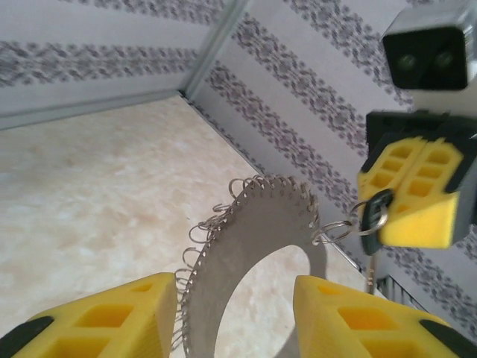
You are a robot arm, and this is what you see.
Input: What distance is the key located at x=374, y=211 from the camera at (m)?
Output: About 0.145 metres.
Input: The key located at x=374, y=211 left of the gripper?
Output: No.
